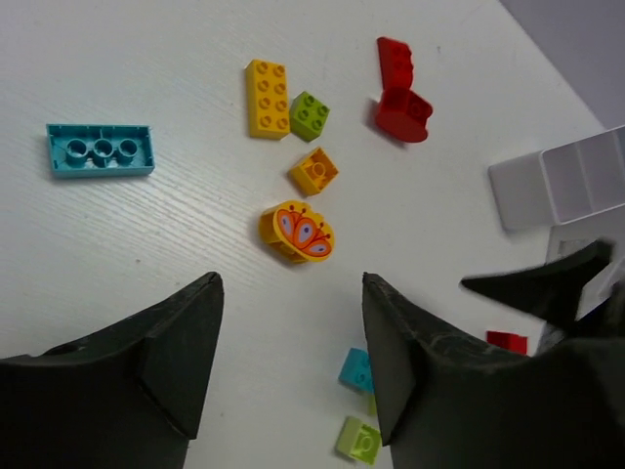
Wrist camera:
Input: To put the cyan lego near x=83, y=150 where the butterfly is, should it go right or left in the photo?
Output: right
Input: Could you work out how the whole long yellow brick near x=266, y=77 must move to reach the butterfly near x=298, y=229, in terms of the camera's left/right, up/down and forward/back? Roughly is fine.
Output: right by 28 mm; down by 133 mm; back by 13 mm
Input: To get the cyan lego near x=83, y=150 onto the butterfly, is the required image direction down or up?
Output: down
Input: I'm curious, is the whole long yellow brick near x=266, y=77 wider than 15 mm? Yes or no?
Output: yes
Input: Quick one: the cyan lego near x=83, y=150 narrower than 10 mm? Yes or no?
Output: no
